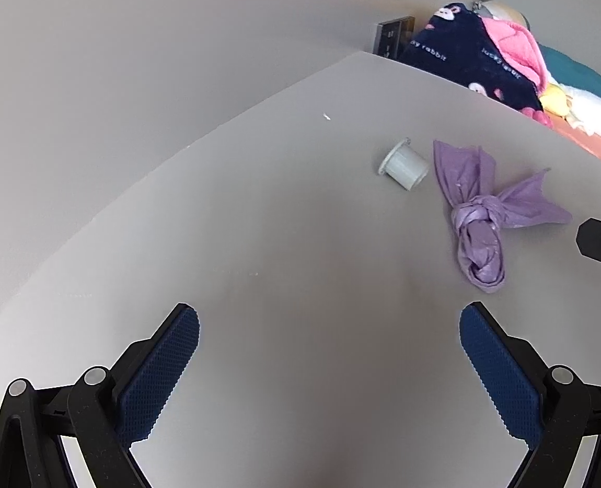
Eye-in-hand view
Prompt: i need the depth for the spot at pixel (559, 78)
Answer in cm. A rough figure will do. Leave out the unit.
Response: 107

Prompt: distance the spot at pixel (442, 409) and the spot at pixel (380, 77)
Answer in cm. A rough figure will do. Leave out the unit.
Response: 34

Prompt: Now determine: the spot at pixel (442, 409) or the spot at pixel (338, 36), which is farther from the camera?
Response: spot at pixel (338, 36)

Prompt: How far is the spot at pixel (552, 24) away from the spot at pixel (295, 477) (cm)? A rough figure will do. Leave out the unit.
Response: 307

